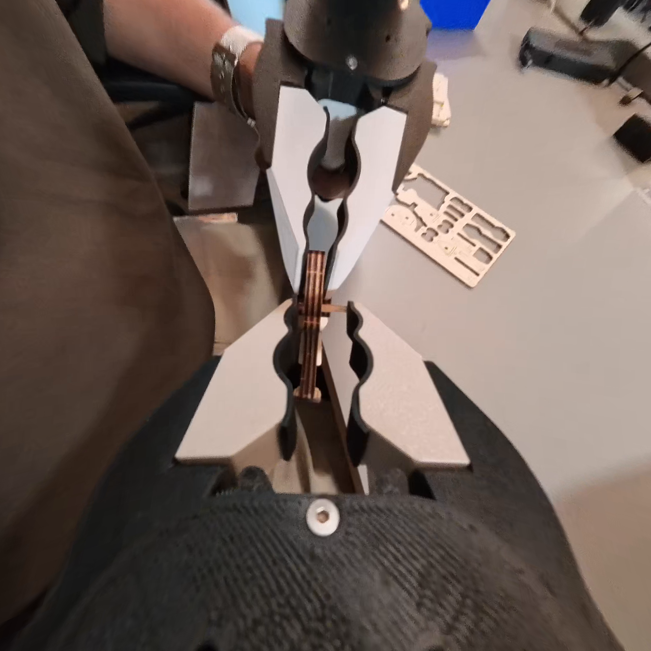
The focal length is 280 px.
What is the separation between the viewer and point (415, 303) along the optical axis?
24.4 cm

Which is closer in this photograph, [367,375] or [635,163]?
[367,375]

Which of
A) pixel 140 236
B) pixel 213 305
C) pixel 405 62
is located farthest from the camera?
pixel 213 305

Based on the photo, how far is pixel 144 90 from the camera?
0.27 metres

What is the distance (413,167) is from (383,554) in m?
0.35

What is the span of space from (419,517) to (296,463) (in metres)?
0.21

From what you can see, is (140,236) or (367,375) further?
(140,236)

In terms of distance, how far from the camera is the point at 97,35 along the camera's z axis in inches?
9.11

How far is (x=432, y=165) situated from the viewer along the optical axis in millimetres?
315

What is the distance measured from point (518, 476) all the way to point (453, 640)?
0.115 feet

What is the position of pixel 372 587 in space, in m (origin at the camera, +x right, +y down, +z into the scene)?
(0.007, 0.040, 0.042)

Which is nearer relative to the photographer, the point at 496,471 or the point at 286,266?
the point at 496,471

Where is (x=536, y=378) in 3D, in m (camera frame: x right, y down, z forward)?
(0.175, 0.044, 0.229)

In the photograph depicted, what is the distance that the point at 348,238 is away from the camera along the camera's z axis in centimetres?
14.1

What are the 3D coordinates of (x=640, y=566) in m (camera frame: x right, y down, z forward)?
(0.212, 0.162, 0.186)

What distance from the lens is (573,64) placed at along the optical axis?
0.41 meters

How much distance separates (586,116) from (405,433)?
0.57 metres

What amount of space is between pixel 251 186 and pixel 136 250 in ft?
2.74

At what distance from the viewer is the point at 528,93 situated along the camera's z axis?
0.40 meters

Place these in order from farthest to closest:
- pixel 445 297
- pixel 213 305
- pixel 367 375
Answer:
pixel 213 305, pixel 445 297, pixel 367 375

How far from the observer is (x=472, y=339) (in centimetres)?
23.7

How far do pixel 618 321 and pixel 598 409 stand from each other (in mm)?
97

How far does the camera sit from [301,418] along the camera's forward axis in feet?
0.81
